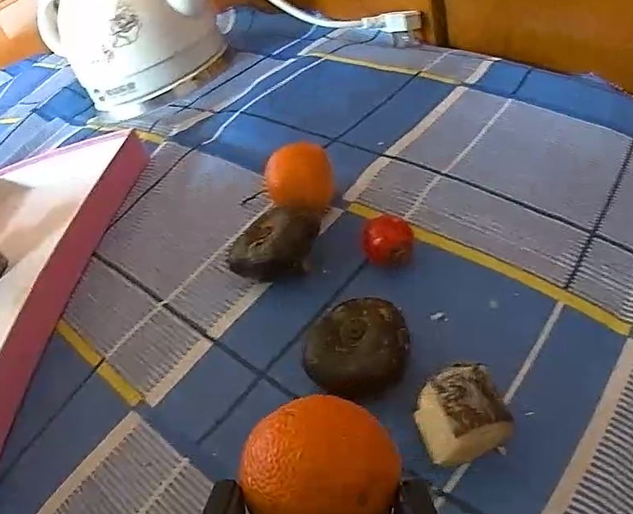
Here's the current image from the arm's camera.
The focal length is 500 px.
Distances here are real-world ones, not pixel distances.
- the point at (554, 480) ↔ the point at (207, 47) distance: 45.0 centimeters
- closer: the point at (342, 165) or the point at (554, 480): the point at (554, 480)
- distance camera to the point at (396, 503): 10.2 centimeters
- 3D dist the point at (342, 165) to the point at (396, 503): 23.2 centimeters
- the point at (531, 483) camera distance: 15.7 centimeters
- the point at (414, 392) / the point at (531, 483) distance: 6.1 centimeters
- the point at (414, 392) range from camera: 19.5 centimeters
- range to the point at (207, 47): 44.6 centimeters
